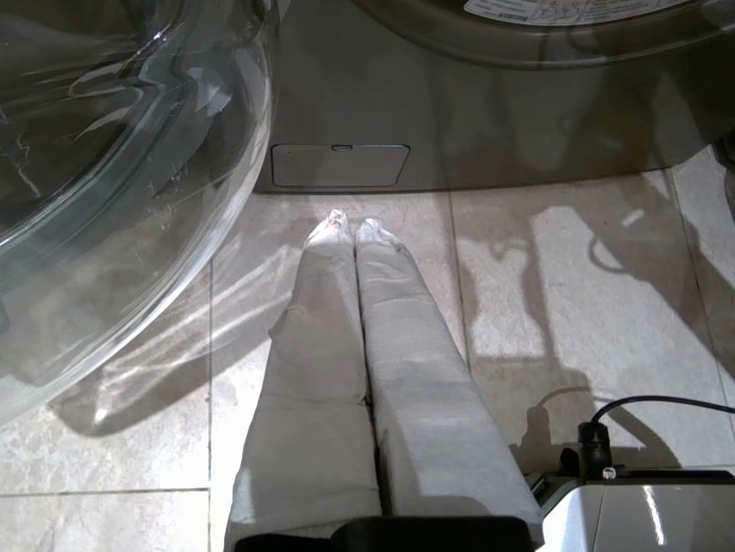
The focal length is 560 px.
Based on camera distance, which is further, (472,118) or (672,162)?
(672,162)

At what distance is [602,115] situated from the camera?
25.62 inches

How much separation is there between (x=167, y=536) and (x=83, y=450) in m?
0.15

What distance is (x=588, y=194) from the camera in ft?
2.75

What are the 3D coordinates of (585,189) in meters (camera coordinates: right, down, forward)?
(0.309, -0.125, 0.841)

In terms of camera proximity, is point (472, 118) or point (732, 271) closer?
point (472, 118)

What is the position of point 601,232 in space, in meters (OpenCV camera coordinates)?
(0.324, -0.061, 0.824)

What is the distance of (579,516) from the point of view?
0.47m

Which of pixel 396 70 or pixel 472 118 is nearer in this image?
pixel 396 70

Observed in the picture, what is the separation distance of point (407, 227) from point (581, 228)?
0.810ft

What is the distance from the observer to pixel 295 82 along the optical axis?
0.52 m

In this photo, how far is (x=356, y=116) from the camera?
58.6cm

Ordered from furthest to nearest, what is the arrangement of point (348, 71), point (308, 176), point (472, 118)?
point (308, 176) > point (472, 118) > point (348, 71)

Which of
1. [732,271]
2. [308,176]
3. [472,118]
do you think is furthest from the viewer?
[732,271]

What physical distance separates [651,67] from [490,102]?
0.15 meters

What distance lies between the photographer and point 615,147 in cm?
73.8

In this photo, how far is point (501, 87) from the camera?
0.56m

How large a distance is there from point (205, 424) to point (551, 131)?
544 mm

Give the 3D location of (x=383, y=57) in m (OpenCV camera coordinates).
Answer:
(0.012, -0.193, 0.495)

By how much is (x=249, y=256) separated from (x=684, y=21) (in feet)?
1.75

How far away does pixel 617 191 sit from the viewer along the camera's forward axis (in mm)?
847

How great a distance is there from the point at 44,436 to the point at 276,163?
0.45m

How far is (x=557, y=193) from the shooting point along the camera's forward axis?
83.3 cm
